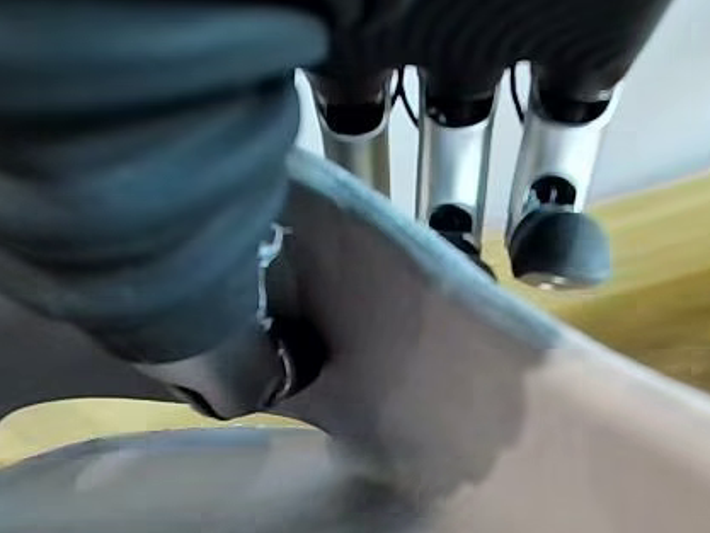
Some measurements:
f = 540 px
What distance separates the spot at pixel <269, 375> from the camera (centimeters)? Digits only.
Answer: 8.0
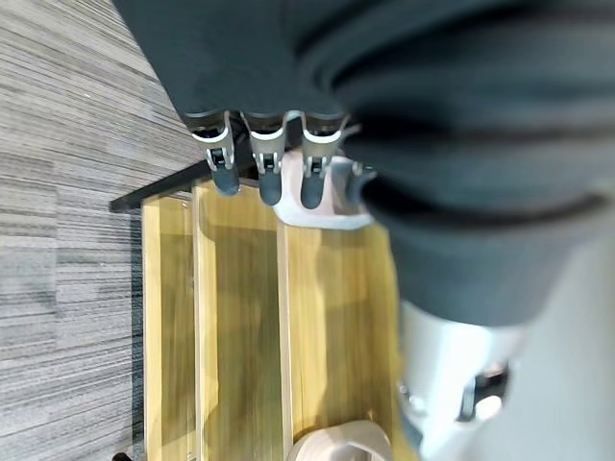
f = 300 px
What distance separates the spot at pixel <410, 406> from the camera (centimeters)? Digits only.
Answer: 7.8
